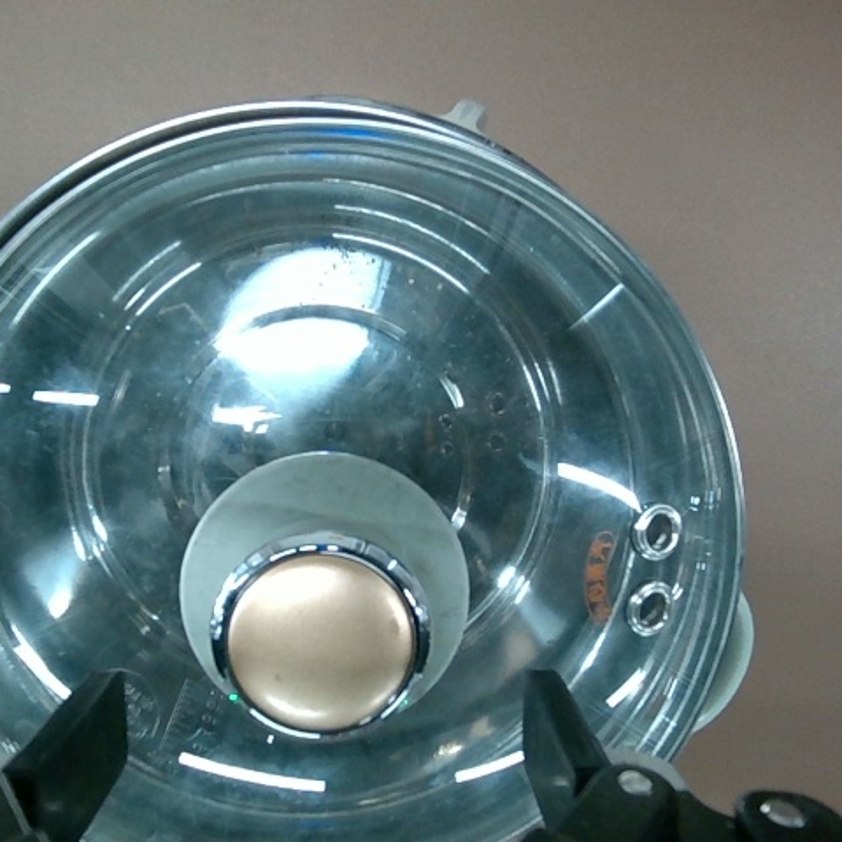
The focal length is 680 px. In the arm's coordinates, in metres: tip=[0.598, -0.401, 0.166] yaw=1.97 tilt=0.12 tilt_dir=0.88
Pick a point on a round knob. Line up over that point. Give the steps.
Round knob: at (320, 634)
Spot straight below the gripper: (325, 685)
Gap right in the picture ≈ 0.000 m
Gap up in the picture ≈ 0.026 m
Picture right, in the arm's axes = (cos(yaw), sin(yaw)) = (cos(1.97), sin(1.97)) = (-0.389, 0.921)
Picture up, in the arm's axes = (-sin(yaw), cos(yaw)) = (-0.921, -0.389)
Move = gap right × picture right + gap up × picture up = 0.000 × (-0.389, 0.921) + 0.026 × (-0.921, -0.389) = (-0.024, -0.010) m
Goal = tip + move = (0.598, -0.401) + (-0.024, -0.010) = (0.574, -0.411) m
Distance to move = √((-0.024)² + (-0.010)²) = 0.026 m
Lined up before moving (within 0.02 m)? 0.026 ≥ 0.02, so no
